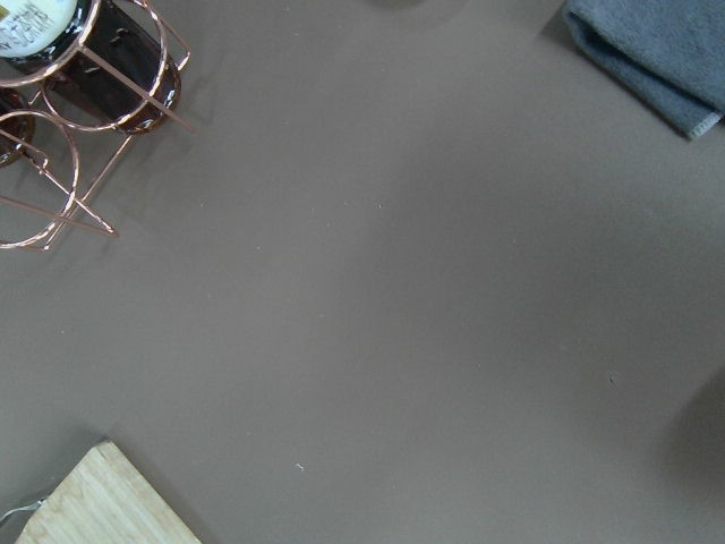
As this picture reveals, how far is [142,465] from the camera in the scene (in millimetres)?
376

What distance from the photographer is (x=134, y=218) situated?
0.384 metres

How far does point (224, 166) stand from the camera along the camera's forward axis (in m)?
0.372

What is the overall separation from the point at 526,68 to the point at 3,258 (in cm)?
40.7

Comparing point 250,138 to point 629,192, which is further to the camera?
point 250,138

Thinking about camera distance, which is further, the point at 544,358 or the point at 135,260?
the point at 135,260

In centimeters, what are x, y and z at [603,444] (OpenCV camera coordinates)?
(14.5, 10.6, 31.7)

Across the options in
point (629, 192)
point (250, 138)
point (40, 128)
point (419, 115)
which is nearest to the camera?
point (629, 192)

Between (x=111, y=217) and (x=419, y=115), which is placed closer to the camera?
(x=419, y=115)

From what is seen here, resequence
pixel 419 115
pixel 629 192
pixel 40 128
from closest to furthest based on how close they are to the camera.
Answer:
pixel 629 192
pixel 419 115
pixel 40 128

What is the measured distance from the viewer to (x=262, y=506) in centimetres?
35.8

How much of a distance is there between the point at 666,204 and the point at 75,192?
1.339ft

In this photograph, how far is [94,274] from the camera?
1.276ft

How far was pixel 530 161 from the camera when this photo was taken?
0.331 metres

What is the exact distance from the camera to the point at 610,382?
0.318 metres

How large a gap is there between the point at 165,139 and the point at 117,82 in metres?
0.072

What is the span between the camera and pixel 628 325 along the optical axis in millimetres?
317

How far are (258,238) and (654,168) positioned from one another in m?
0.257

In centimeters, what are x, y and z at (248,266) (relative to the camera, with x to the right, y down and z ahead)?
(-8.0, -0.2, 36.5)

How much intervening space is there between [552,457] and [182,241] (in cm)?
28.6

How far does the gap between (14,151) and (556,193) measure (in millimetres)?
388

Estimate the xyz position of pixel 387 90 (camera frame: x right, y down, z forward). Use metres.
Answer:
(0.016, -0.121, 0.351)

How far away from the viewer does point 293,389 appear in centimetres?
35.6
